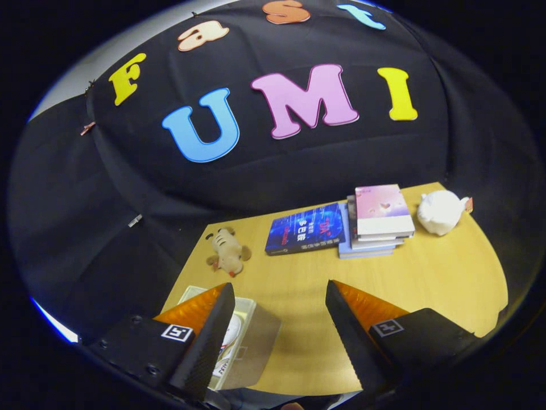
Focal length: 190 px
Question: Let me know the depth of the wooden table at (423,285).
Answer: The camera is 12 inches from the wooden table at (423,285).

Question: which one closer to camera, the blue book at (305,229) or the white plush toy at (441,212)?
Answer: The closer one is the white plush toy.

Question: Tell me the distance between the camera and the small plush animal at (227,251).
Answer: 24 inches from the camera.

Question: Could you estimate how far the spot at (157,197) is from the camera?
Answer: Estimated at 37 inches.

Question: How far into the scene is the spot at (300,287), counting from the camera?
Answer: 18 inches from the camera.

Question: How far off is the spot at (343,155) from whoever took this picture?
Answer: Estimated at 28 inches.

Question: How much distance lies between the wooden table at (423,285) and the small plush animal at (227,251), point to point?
Answer: I'd say 24 inches.

